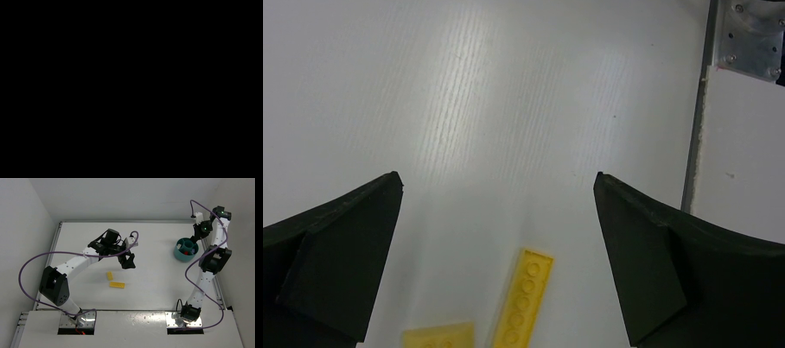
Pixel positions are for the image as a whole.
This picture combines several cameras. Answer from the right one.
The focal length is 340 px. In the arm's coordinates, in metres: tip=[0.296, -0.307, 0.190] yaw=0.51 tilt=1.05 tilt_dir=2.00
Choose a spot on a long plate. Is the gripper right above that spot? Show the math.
Long plate: pixel (523, 301)
Where the gripper would land: (479, 192)
Error right in the picture: about 0.041 m
Error up in the picture: about -0.101 m
Picture right, in the arm's axes = (cos(yaw), sin(yaw)) = (cos(0.51), sin(0.51)) = (0.873, 0.488)
Picture up, in the arm's axes = (-sin(yaw), cos(yaw)) = (-0.488, 0.873)
Move = error right * picture right + error up * picture up = 0.041 * (0.873, 0.488) + (-0.101) * (-0.488, 0.873) = (0.085, -0.068) m
New position = tip + move = (0.296, -0.307) + (0.085, -0.068) = (0.381, -0.375) m
Distance to move = sqrt(0.085^2 + (-0.068)^2) = 0.109 m
Lined up (within 0.02 m)? 0.109 >= 0.02, so no
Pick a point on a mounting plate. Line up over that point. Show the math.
Mounting plate: pixel (750, 11)
Where the gripper would land: (479, 192)
Error right in the picture: about 0.313 m
Error up in the picture: about 0.204 m
Picture right, in the arm's axes = (cos(yaw), sin(yaw)) = (cos(0.51), sin(0.51)) = (0.873, 0.488)
Picture up, in the arm's axes = (-sin(yaw), cos(yaw)) = (-0.488, 0.873)
Move = error right * picture right + error up * picture up = 0.313 * (0.873, 0.488) + 0.204 * (-0.488, 0.873) = (0.174, 0.331) m
New position = tip + move = (0.296, -0.307) + (0.174, 0.331) = (0.470, 0.024) m
Distance to move = sqrt(0.174^2 + 0.331^2) = 0.374 m
Lined up already (within 0.02 m)? 0.374 >= 0.02, so no
